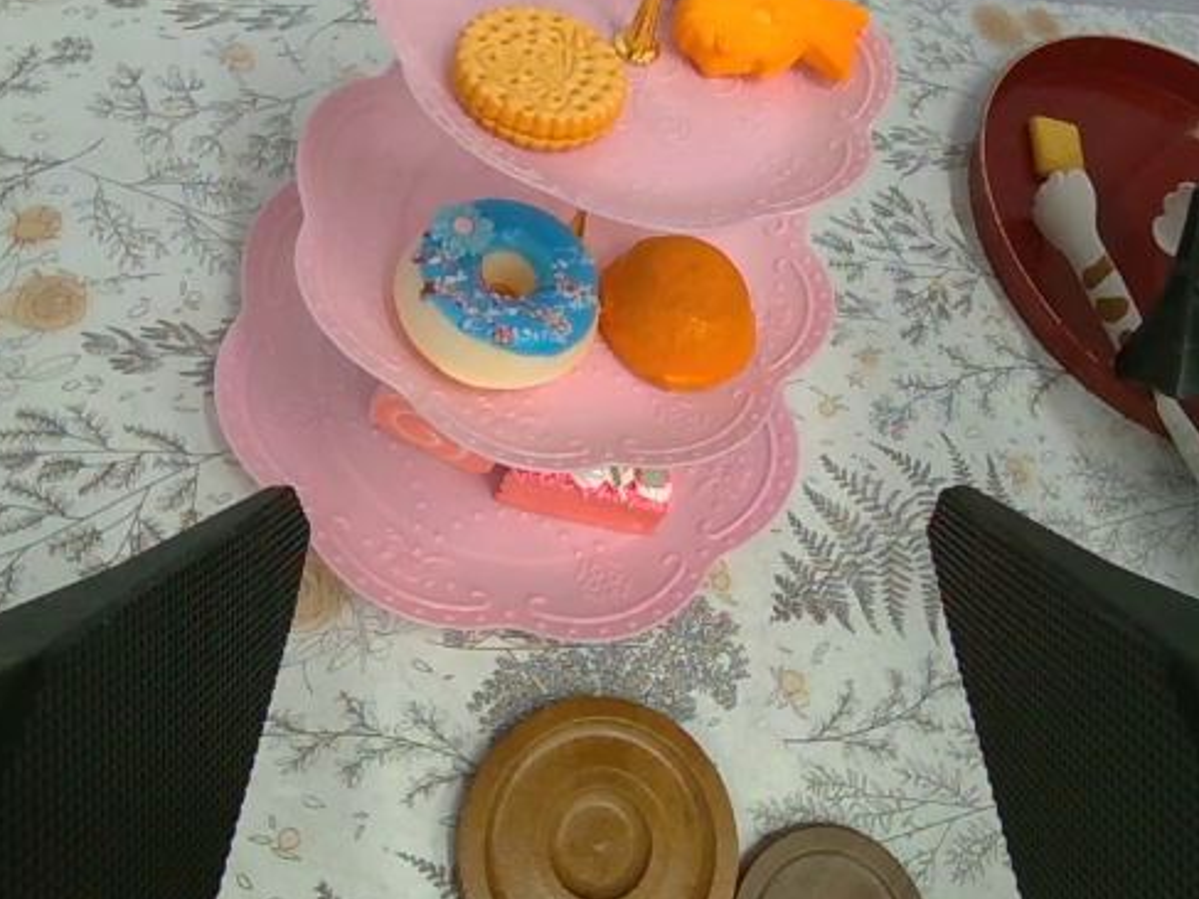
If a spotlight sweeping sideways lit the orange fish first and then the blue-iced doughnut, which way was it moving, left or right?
left
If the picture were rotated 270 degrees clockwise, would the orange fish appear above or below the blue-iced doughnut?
above
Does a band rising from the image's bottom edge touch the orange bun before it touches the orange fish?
yes
